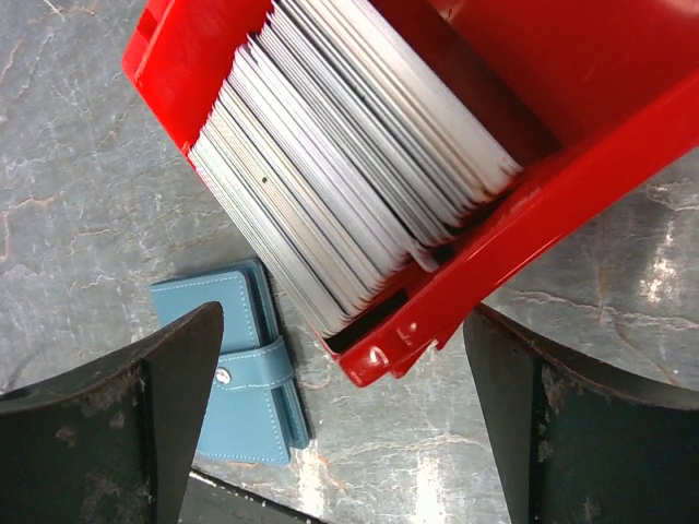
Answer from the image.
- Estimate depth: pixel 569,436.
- 0.082 meters
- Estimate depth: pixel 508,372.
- 0.112 meters
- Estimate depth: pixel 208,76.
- 0.138 meters
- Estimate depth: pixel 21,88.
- 0.295 meters
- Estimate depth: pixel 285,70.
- 0.125 meters
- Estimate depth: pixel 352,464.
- 0.220 meters
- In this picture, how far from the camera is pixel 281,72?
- 0.126 meters
